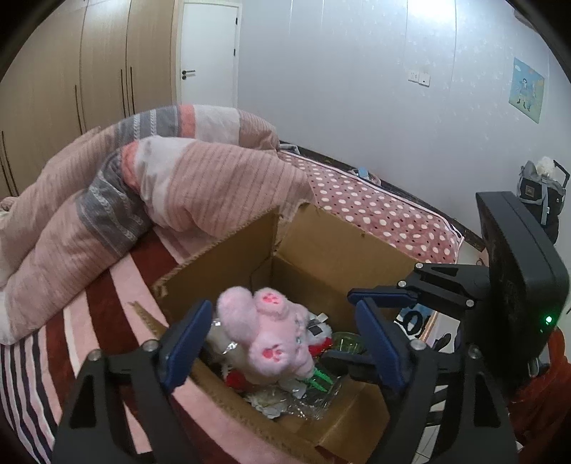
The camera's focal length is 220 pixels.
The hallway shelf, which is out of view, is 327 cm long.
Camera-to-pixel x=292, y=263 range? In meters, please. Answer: 0.234
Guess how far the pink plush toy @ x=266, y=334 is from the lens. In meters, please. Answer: 0.149
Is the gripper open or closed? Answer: Open
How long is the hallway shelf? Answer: The hallway shelf is 327 cm long.
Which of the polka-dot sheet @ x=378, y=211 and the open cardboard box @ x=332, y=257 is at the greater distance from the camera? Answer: polka-dot sheet
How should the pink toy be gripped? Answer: Gently, around its body
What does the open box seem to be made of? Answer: It seems to be made of brown cardboard.
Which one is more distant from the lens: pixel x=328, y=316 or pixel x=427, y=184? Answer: pixel x=427, y=184
